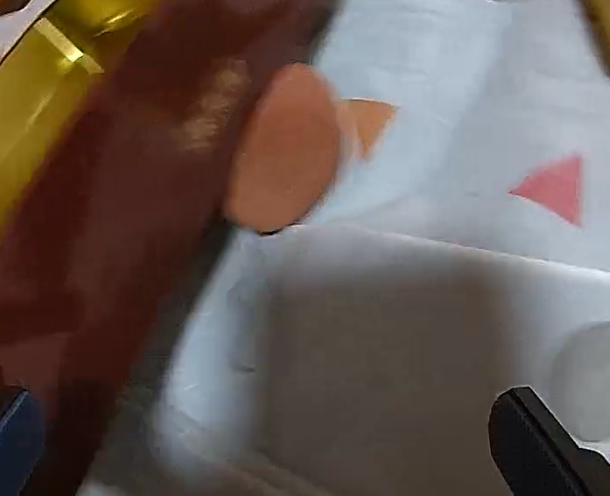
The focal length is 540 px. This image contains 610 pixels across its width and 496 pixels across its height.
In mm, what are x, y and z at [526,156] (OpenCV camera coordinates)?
(72, -29, 162)

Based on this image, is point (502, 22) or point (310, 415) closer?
point (310, 415)

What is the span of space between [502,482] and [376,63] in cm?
16.7

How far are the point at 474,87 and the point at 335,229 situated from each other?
0.07 m

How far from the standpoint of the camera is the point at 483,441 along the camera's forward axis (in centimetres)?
12.6

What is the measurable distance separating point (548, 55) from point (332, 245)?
11.0 cm

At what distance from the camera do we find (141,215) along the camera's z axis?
0.15m

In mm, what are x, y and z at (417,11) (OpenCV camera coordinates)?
(52, -106, 223)

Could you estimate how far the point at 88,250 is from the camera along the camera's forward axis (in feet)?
0.45

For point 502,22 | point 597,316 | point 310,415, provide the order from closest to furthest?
point 597,316
point 310,415
point 502,22

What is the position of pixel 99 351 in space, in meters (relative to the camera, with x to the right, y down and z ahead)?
(-0.057, 0.029, 0.140)

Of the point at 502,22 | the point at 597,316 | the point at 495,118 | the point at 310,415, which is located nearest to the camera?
the point at 597,316

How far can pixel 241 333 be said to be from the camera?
175 millimetres

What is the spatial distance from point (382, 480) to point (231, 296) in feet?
0.27

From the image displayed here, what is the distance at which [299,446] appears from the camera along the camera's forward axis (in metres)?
0.15

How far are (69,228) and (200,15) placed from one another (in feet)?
0.27

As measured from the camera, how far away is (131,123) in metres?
0.14

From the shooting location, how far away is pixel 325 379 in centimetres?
15.4

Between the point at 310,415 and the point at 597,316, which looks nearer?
the point at 597,316

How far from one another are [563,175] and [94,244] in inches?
5.49

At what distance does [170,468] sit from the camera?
0.522 feet

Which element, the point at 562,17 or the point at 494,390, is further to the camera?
the point at 562,17

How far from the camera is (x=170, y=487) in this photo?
15.6cm
